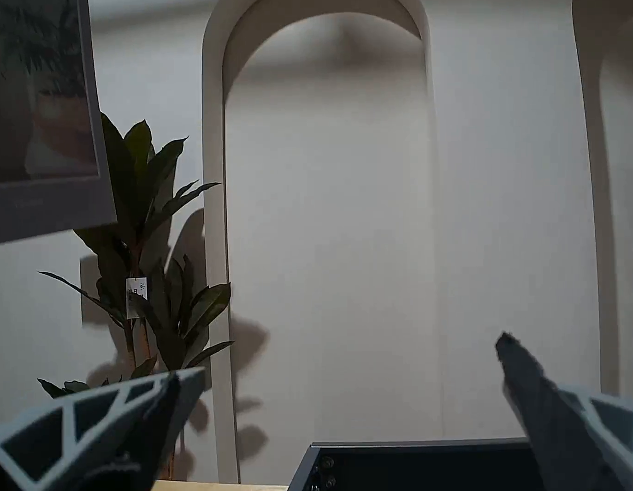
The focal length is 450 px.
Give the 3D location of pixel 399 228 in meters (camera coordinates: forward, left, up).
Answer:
(1.624, -0.298, 0.062)

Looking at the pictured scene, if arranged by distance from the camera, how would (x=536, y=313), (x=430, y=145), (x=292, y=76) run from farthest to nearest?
(x=292, y=76), (x=430, y=145), (x=536, y=313)

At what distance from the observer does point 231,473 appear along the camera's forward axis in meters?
1.618

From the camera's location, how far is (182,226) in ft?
5.112

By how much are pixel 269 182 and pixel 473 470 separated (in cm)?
143.8

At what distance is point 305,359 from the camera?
5.482ft

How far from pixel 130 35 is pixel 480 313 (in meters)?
1.591

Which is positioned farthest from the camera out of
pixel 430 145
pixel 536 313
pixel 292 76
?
pixel 292 76

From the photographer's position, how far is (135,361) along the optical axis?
4.756ft

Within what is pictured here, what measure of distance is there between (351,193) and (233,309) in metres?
0.628

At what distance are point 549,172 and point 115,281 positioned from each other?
1394mm

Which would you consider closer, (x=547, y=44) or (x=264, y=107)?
(x=547, y=44)

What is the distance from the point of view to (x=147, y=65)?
1612 mm

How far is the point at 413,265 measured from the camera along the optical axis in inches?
63.34

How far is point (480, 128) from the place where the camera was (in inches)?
55.52

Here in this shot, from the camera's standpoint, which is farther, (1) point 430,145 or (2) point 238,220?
(2) point 238,220

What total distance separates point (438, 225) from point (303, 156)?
1.925 ft

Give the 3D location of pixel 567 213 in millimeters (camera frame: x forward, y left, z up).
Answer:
(1350, -798, 102)

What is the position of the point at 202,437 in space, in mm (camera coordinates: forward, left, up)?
(1522, 399, -660)

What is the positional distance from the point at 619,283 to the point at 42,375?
231.5 centimetres

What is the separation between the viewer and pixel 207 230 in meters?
1.576

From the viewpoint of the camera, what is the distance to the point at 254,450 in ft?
5.538

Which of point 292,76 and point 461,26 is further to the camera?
point 292,76
